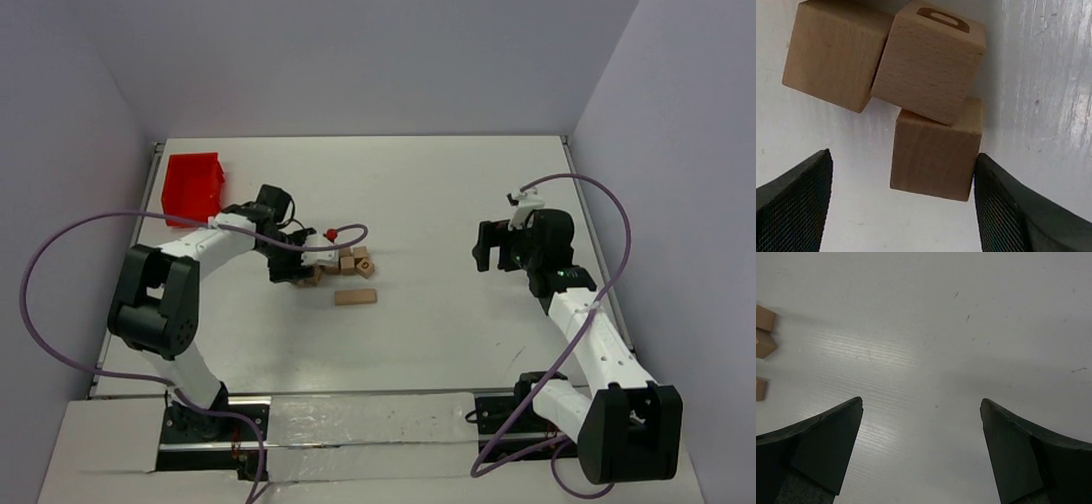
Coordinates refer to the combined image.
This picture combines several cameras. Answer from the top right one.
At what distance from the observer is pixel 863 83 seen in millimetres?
132

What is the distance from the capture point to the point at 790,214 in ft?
0.344

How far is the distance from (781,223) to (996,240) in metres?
0.056

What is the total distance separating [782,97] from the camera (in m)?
0.173

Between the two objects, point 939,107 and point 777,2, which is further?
point 777,2

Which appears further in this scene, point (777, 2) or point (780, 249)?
point (777, 2)

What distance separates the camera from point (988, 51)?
15.2 cm

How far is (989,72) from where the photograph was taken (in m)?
0.156

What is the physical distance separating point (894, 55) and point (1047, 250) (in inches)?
3.12

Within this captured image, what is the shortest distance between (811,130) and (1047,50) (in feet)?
0.345

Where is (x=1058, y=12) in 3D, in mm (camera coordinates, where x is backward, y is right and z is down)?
(-142, 48, -41)

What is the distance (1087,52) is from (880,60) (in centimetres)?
7.7

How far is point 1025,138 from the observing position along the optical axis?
166mm

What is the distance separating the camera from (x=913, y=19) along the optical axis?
0.122 metres

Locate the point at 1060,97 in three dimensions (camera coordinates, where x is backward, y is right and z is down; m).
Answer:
(-0.156, 0.053, -0.011)

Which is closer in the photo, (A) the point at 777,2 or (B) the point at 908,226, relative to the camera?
(A) the point at 777,2

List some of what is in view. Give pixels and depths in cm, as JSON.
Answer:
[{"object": "single plain cube", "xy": [938, 155], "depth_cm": 13.9}]

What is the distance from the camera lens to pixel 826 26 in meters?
0.125
